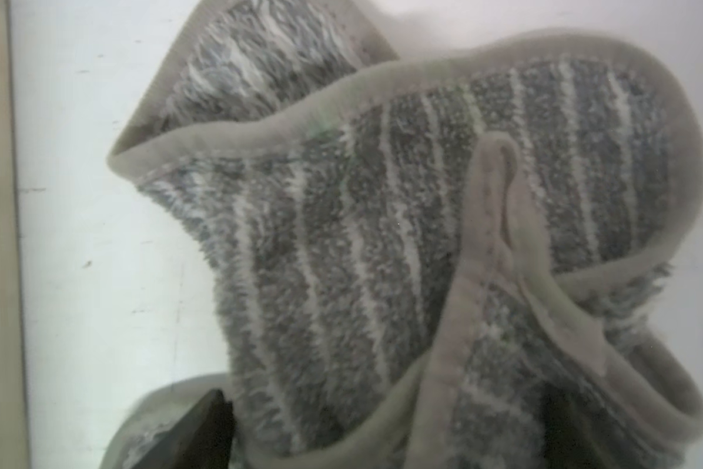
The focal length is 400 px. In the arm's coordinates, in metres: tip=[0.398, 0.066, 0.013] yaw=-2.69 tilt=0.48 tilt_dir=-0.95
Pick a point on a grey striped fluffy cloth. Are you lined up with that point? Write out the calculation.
Grey striped fluffy cloth: pixel (440, 218)
Spot straight below the gripper: (379, 388)
Gap right in the picture: about 0.015 m
Gap up in the picture: about 0.045 m
Picture right, in the arm's axes = (cos(yaw), sin(yaw)) = (cos(-2.69), sin(-2.69)) = (-0.900, -0.436)
Picture up, in the arm's axes = (-sin(yaw), cos(yaw)) = (0.436, -0.900)
Move = gap right * picture right + gap up * picture up = 0.015 * (-0.900, -0.436) + 0.045 * (0.436, -0.900) = (0.006, -0.047) m
Goal = tip + move = (0.398, 0.066) + (0.006, -0.047) = (0.404, 0.019) m
Length of the move = sqrt(0.006^2 + (-0.047)^2) = 0.047 m
Lined up (within 0.02 m)? 0.047 >= 0.02, so no
